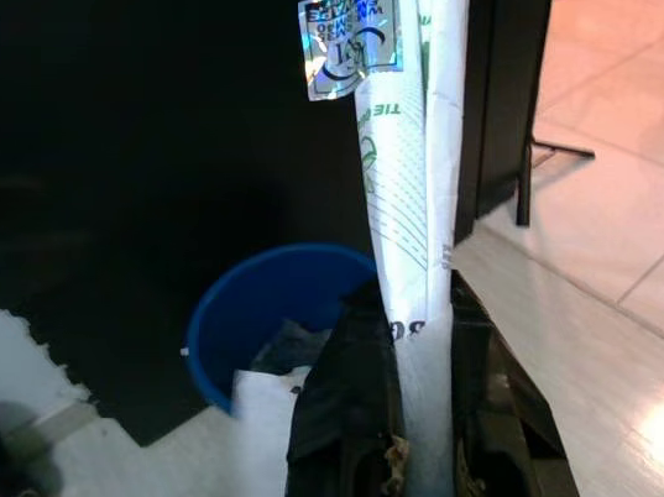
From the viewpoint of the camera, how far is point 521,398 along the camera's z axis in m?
0.065

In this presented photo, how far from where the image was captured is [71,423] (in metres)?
0.875

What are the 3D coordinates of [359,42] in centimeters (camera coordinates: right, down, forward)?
(0.5, -3.8, 9.3)

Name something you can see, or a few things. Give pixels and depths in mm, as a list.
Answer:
- shiny silver label (355, 36): 95 mm

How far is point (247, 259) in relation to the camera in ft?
2.413

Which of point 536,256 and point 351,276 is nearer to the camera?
point 351,276

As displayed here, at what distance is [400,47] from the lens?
0.299 feet

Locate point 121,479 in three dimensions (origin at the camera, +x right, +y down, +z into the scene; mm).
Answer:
(-332, 366, 830)

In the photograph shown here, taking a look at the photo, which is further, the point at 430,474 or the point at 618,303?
the point at 618,303

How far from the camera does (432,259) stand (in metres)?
0.081

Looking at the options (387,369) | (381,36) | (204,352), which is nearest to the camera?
(387,369)

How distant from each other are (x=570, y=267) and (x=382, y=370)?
1.026m

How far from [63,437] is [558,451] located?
0.983 meters

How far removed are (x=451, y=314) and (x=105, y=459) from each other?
36.45 inches

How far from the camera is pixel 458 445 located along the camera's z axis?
0.069 m

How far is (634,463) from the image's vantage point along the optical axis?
718 millimetres

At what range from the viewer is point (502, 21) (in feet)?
2.658

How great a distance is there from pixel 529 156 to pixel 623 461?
2.126 ft
